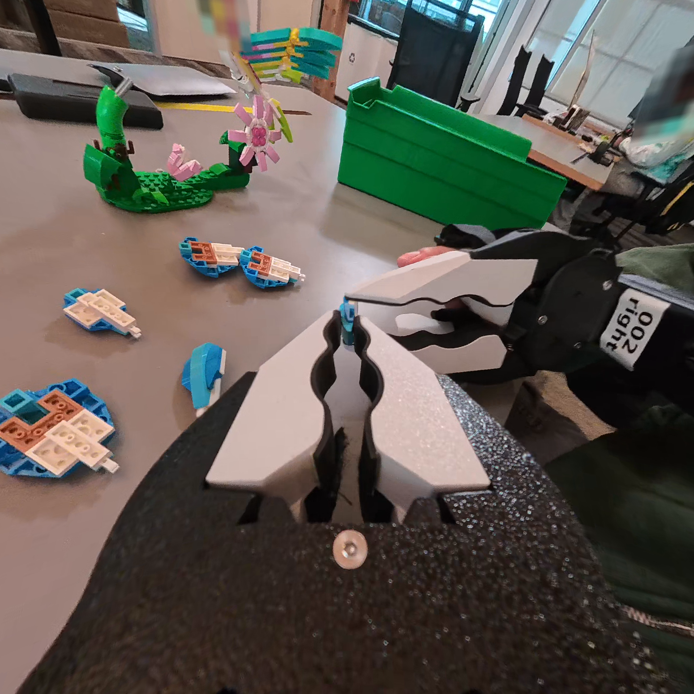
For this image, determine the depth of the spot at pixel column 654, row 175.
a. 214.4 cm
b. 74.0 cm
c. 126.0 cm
a
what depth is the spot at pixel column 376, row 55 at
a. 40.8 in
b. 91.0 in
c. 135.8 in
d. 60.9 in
c
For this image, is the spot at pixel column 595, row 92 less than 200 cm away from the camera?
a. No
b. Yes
a
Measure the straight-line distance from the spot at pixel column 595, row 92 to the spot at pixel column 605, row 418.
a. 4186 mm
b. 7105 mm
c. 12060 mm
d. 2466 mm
b
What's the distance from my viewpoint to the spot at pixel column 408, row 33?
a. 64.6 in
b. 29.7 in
a
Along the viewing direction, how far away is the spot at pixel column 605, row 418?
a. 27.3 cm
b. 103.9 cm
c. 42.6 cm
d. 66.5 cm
a
